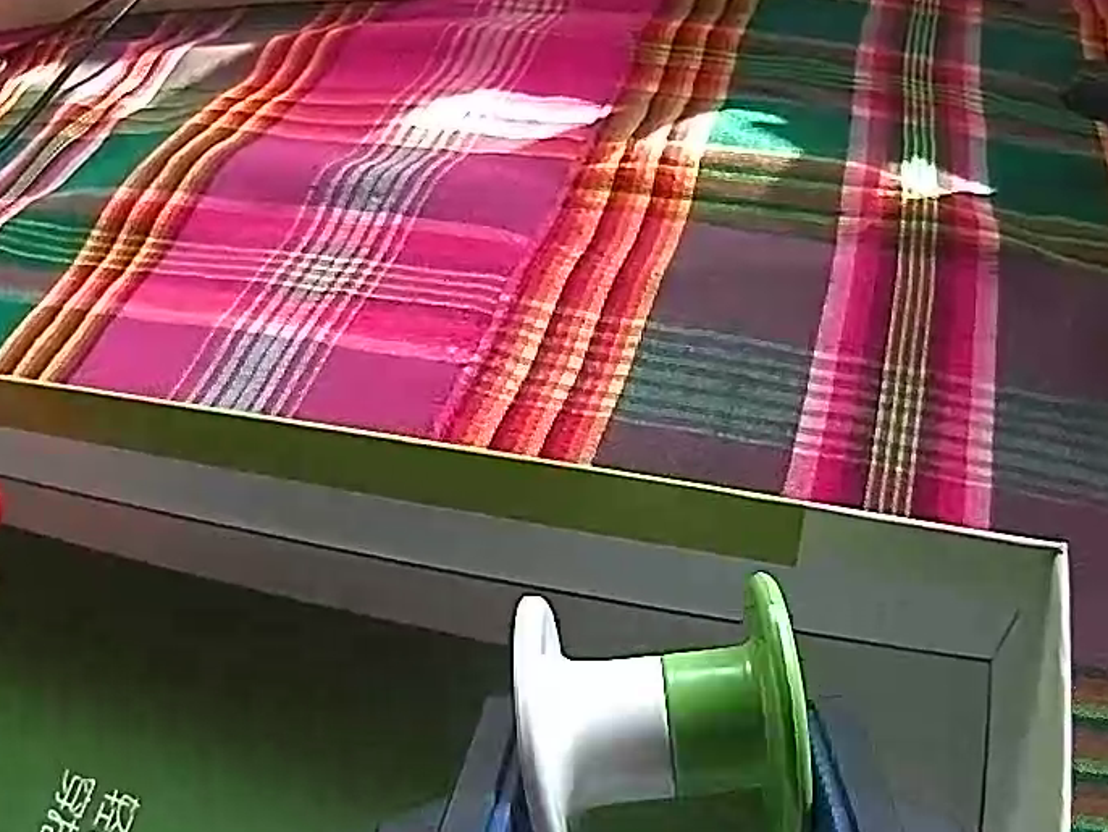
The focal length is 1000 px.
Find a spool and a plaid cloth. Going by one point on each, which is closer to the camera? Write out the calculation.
Spool: pixel (614, 732), depth ≈ 10.5 cm
Plaid cloth: pixel (713, 193), depth ≈ 23.8 cm
Comparison: 10.5 < 23.8
Answer: spool
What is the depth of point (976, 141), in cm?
25.7
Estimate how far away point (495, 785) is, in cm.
9.6
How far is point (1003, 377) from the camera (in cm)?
20.1
